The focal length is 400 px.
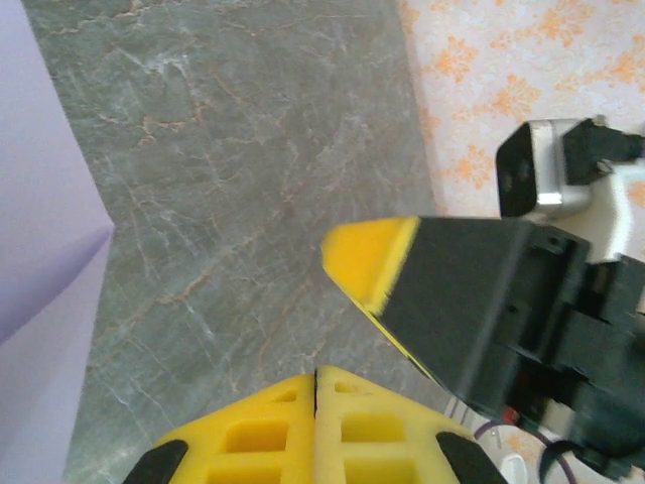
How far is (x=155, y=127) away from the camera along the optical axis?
16.8cm

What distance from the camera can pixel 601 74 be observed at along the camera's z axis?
44.0 centimetres

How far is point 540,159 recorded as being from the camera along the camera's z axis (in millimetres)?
165

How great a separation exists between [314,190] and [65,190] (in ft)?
0.51

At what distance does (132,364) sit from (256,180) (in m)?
0.11

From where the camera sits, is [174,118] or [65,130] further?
[174,118]

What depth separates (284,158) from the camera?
0.24m

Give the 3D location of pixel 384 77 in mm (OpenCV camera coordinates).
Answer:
(66, -164, 391)

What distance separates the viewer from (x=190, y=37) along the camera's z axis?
0.621 feet

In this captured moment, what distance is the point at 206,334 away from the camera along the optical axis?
0.583 ft

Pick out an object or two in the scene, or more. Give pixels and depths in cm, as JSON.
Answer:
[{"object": "paper", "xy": [40, 252], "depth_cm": 12.7}]

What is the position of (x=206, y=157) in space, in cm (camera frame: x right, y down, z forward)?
(-5.3, -4.1, 18.9)

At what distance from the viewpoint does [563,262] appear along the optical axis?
0.13m

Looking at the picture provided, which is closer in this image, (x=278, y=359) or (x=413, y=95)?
(x=278, y=359)

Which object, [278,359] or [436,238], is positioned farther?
[278,359]

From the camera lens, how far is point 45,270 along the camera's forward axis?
0.13 meters

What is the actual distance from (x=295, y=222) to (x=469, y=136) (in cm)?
38.1

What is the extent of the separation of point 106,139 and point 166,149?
0.087ft
